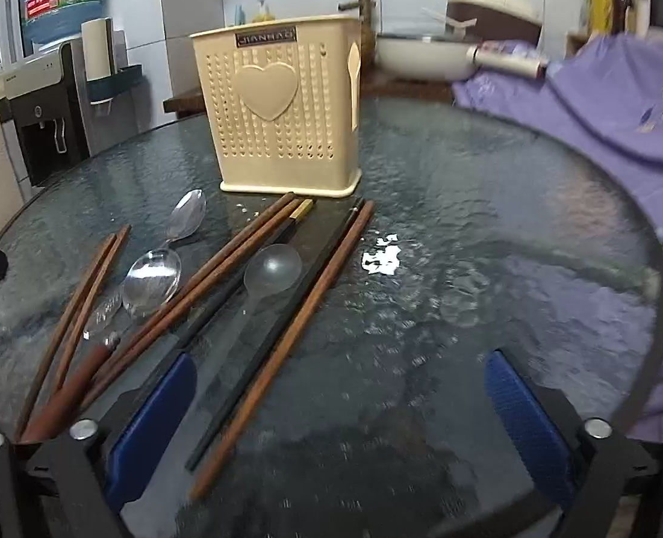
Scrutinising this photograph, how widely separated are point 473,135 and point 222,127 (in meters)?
0.35

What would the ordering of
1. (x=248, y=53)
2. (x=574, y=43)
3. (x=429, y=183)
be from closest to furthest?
(x=248, y=53), (x=429, y=183), (x=574, y=43)

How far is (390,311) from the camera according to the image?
20.7cm

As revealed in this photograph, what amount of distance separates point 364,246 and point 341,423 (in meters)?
0.14

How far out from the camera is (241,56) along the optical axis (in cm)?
26.0

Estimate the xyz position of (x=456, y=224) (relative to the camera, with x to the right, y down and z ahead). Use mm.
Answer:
(99, -35, 279)

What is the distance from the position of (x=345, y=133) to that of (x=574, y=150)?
361 mm

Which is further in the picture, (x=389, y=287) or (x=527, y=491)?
(x=389, y=287)

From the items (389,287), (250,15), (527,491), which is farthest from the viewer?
(250,15)

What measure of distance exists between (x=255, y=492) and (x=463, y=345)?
0.12 meters

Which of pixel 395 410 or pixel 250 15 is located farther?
pixel 250 15

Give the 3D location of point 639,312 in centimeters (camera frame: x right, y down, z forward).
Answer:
(20.4, 3.3, 18.3)

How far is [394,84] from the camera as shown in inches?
32.14

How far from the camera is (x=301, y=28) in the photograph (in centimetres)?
23.5

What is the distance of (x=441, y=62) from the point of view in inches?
29.44

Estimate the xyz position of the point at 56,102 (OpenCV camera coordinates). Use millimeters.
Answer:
(-745, -432, 715)

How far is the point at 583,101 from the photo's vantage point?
0.61 meters

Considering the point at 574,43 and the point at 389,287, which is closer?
the point at 389,287

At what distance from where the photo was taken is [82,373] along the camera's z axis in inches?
6.29

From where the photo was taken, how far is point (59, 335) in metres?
0.19

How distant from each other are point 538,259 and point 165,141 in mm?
545

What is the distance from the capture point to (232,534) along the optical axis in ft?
0.36

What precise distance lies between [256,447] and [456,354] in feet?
0.35
